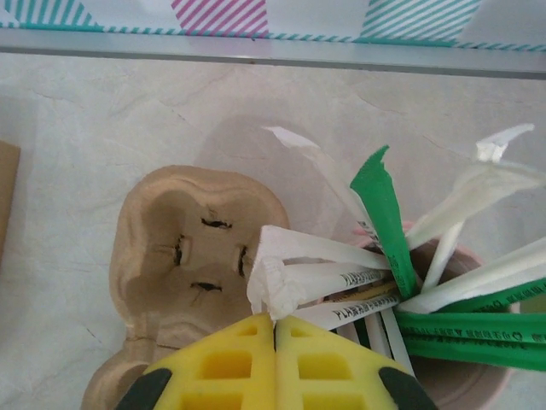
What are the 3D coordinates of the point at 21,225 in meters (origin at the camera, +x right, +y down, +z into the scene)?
(-0.227, 0.018, 0.304)

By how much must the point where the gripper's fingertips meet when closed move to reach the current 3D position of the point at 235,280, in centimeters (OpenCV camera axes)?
(-2.5, 1.7, 14.4)

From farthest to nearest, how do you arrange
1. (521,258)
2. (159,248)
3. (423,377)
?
(159,248) > (423,377) > (521,258)

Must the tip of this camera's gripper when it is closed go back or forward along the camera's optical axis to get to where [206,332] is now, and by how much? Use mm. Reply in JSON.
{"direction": "forward", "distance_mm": 102}

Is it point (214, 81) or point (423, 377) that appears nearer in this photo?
point (423, 377)

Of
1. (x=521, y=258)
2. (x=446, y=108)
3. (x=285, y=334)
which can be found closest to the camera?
(x=285, y=334)

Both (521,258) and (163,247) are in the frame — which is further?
(163,247)

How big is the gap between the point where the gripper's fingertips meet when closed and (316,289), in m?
0.031

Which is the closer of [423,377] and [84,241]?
[423,377]

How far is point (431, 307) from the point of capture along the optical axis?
0.178 metres

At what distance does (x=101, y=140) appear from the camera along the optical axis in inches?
12.25

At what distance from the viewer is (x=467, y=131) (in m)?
0.289

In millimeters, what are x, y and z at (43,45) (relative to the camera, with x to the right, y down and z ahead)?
(-233, -166, 344)

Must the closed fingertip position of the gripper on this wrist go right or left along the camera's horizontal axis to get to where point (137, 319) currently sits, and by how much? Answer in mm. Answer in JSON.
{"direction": "left", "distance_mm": 80}

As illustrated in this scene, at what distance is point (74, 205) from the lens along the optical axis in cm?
30.3

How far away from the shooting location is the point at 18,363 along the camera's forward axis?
28.6cm

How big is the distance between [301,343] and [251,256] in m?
0.155

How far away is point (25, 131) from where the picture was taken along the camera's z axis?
1.044 feet

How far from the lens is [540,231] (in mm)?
272

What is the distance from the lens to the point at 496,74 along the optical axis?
0.303 metres

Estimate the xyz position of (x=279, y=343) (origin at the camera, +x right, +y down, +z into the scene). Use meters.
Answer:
(0.002, 0.030, 0.073)

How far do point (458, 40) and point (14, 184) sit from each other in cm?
43.5

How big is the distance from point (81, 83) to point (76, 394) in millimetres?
280

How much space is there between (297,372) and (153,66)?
12.83 inches

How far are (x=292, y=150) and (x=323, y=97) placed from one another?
0.057 metres

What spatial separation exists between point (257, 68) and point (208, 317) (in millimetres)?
225

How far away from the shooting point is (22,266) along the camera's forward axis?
298 millimetres
